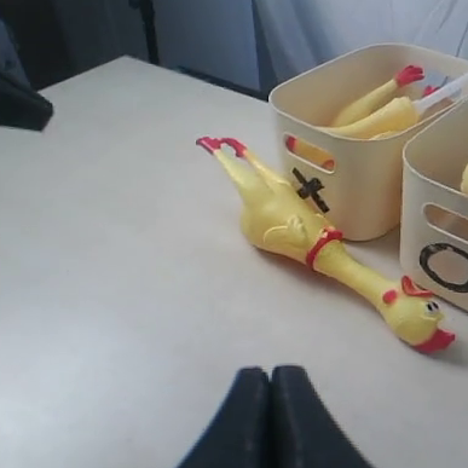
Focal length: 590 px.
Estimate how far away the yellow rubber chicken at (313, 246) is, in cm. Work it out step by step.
Real span ≈ 27.6 cm
Opposite edges: (234, 183), (443, 349)
Apparent span = √((443 - 234)² + (349 - 183)²) = 267 px
Distance from the camera = focal length · real span / apparent span = 590 · 27.6 / 267 = 61.0 cm
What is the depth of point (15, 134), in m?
0.932
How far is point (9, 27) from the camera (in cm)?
174.9
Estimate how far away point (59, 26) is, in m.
1.899
